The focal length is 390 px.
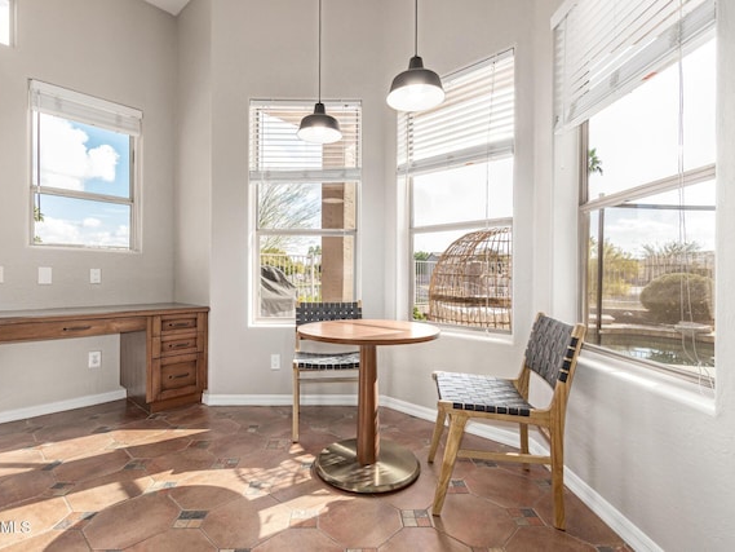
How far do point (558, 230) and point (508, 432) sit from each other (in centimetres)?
133

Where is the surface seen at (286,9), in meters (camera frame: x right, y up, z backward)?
(-0.69, 2.24, -3.23)

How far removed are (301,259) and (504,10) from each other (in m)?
2.31

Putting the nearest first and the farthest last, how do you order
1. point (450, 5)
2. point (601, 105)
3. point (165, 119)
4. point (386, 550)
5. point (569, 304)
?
point (386, 550)
point (601, 105)
point (569, 304)
point (450, 5)
point (165, 119)

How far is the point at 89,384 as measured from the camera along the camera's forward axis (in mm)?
3147

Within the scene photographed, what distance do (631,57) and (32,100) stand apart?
386 centimetres

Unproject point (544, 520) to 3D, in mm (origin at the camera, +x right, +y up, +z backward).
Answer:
(798, -1106, -1785)

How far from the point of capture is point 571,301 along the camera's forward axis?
2.28 metres

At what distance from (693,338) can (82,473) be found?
118 inches

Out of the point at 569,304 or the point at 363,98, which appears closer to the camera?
the point at 569,304

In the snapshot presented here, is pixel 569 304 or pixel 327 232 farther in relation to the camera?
pixel 327 232

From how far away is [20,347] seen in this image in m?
2.80

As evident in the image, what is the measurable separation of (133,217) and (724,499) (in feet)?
13.5

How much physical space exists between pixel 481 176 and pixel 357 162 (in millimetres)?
1059

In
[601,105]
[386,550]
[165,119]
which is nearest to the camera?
[386,550]

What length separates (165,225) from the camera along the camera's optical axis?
11.8 feet

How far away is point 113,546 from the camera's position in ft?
4.98

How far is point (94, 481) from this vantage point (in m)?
1.97

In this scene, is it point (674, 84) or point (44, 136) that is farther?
point (44, 136)

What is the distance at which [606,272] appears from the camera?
2.09 metres

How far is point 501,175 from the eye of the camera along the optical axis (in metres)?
2.68

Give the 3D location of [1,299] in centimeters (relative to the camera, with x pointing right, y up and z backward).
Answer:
(-264, -17, -268)

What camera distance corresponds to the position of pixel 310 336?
2.02 metres
